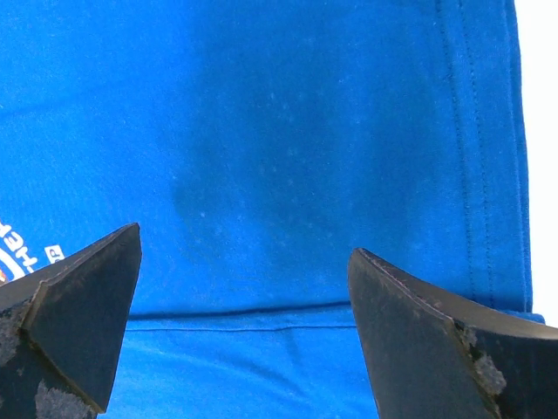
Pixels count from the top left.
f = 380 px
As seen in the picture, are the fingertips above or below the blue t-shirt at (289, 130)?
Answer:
Below
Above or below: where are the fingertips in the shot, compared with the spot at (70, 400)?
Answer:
Above
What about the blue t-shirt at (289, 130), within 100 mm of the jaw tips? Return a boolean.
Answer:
True
